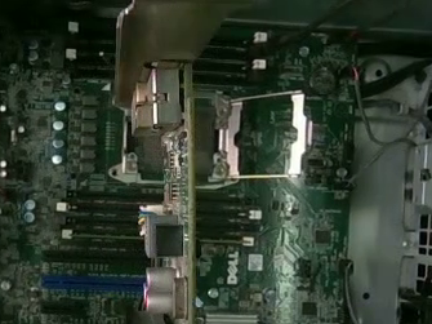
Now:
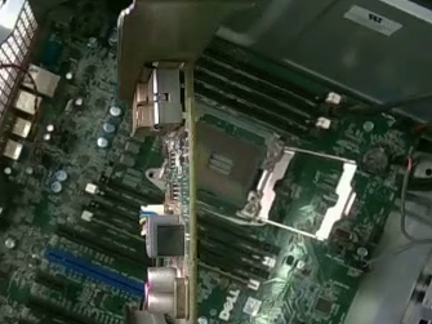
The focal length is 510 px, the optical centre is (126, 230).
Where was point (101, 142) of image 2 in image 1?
[56, 159]
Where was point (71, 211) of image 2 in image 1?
[52, 234]
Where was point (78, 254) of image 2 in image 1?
[73, 273]
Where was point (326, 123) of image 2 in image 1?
[262, 63]
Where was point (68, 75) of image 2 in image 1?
[2, 108]
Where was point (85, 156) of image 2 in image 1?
[46, 178]
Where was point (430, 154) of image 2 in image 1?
[373, 55]
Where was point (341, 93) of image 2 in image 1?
[266, 30]
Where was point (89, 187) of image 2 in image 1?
[60, 206]
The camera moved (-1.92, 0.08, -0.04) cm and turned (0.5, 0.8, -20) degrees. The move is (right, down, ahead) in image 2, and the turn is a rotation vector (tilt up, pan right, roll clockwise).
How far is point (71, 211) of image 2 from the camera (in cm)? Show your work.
In image 1: (52, 234)
Lens distortion: small
With the camera's turn undone = (52, 234) rotated by (-0.5, -0.8, 20) degrees = (47, 212)
Shift in x = 47 - 71 = -24 px
Pixels from centre = 47 - 126 = -79 px
Depth = (focal length · move right - pixels from centre · move ahead) / shift = (510 · (-1.92) - (-79) · (-0.04)) / (-24) = (-979.2 - 3.16) / (-24) = -982.36 / (-24) = 40.9 cm
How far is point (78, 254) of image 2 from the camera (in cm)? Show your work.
In image 1: (73, 273)
Lens distortion: small
With the camera's turn undone = (73, 273) rotated by (-0.5, -0.8, 20) degrees = (54, 255)
Shift in x = 54 - 78 = -24 px
Pixels from centre = 54 - 126 = -72 px
Depth = (focal length · move right - pixels from centre · move ahead) / shift = (510 · (-1.92) - (-72) · (-0.04)) / (-24) = (-979.2 - 2.88) / (-24) = -982.08 / (-24) = 40.9 cm
